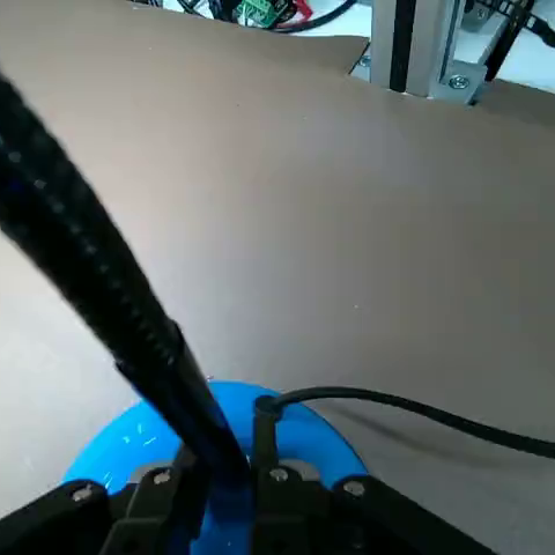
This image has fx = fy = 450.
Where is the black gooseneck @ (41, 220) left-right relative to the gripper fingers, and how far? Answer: 0.5 in to the left
